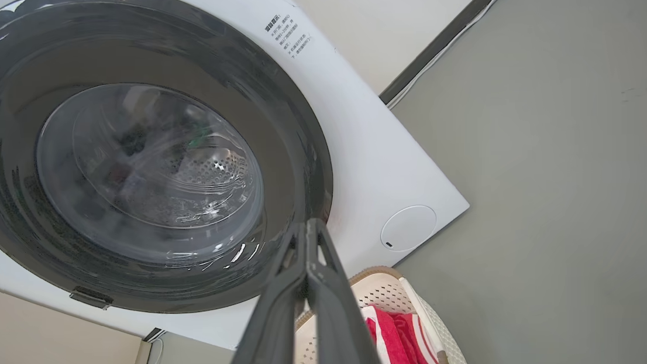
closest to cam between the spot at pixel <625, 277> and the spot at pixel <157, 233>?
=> The spot at pixel <625, 277>
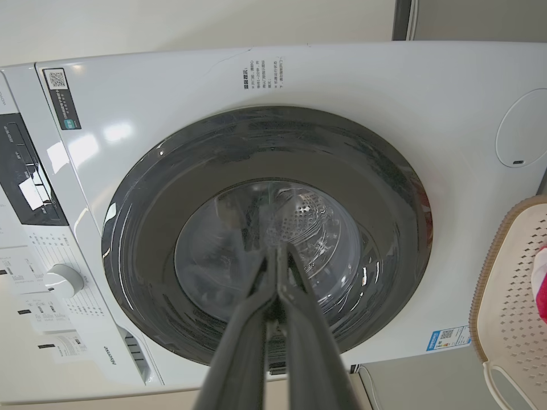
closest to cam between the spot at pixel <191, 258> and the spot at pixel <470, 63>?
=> The spot at pixel <470, 63>
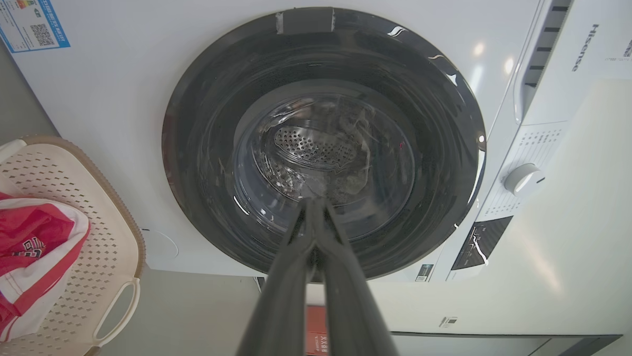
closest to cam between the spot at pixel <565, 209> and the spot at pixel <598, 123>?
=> The spot at pixel <598, 123>
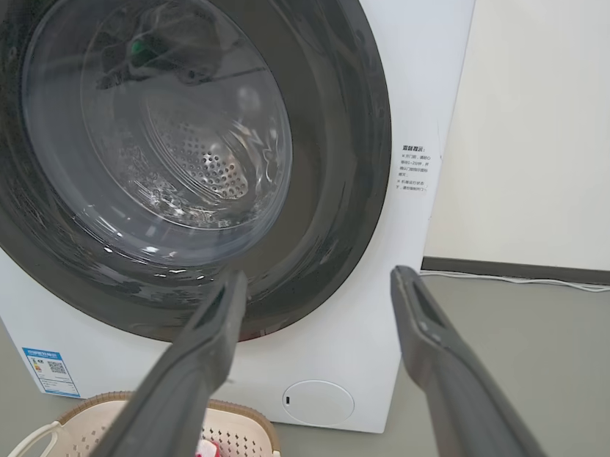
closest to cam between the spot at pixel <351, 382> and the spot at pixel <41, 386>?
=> The spot at pixel <351, 382>
